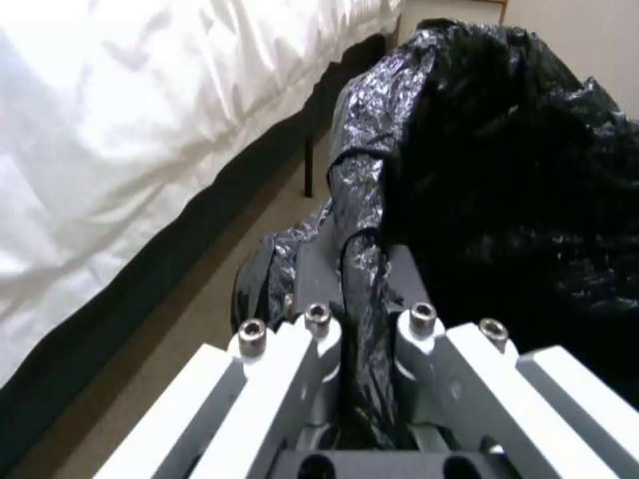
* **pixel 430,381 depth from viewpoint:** 9 cm
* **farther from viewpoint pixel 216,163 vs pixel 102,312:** pixel 216,163
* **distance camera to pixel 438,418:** 9 cm
